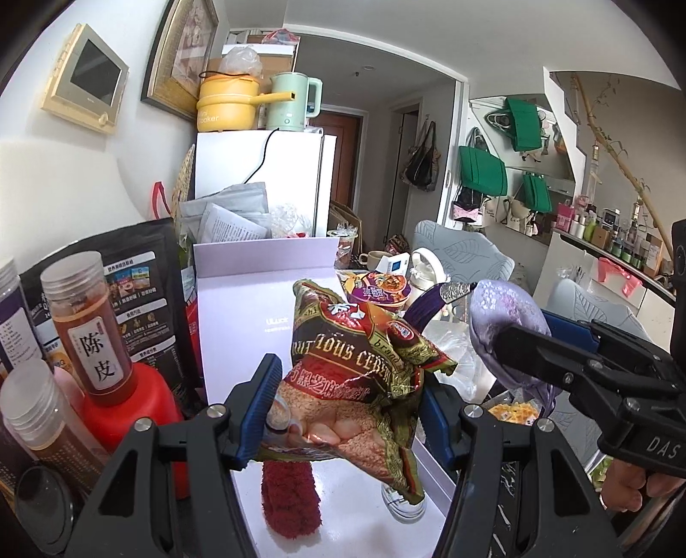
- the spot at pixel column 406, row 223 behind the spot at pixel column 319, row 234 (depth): 59.8 inches
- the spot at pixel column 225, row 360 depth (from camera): 11.6 inches
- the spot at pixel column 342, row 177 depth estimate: 143.5 inches
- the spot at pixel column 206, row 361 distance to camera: 11.3 inches
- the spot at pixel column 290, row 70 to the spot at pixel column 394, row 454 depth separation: 28.5 inches
